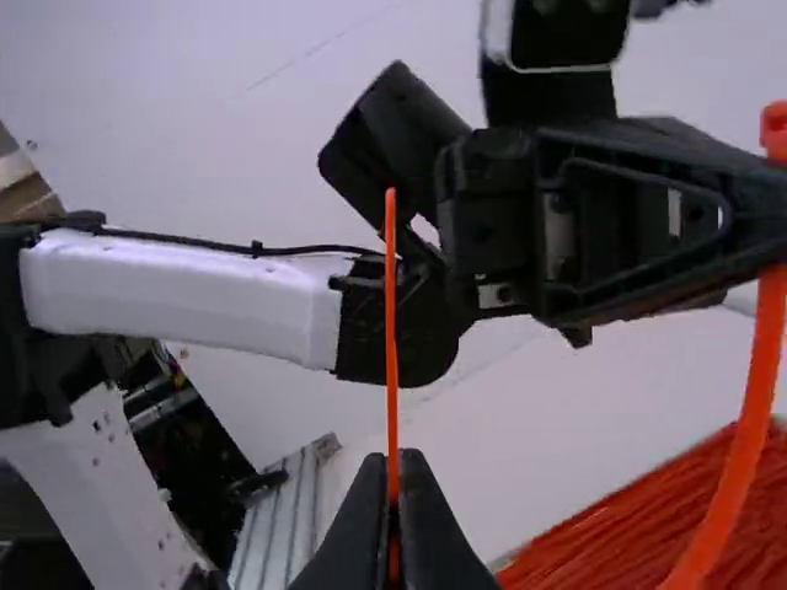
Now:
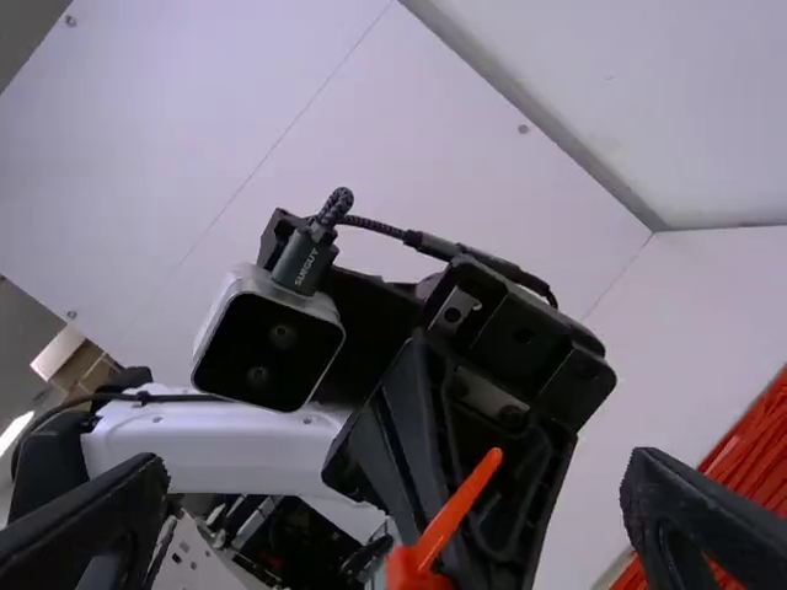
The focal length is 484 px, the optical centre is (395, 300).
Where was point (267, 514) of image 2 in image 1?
[164, 413]
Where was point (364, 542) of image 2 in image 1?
[258, 470]
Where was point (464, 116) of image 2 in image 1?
hidden
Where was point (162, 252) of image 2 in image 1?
[153, 117]
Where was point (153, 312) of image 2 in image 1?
[122, 175]
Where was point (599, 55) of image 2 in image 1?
[653, 95]
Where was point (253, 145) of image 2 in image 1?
[286, 45]
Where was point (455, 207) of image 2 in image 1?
hidden
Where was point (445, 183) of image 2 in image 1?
hidden
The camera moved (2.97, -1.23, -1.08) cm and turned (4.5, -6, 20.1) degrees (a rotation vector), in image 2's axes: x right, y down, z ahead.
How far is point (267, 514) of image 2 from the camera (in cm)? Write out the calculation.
In image 1: (164, 413)
Lens distortion: small
Without the rotation = (164, 413) rotated by (-4.5, 6, -20.1) degrees = (275, 512)
Parallax in x = 275 − 267 = 8 px, too small to triangulate
Depth ≈ 164.2 cm
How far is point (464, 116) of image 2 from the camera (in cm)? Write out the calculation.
In image 1: hidden, so can't triangulate
Depth ≈ 81.3 cm
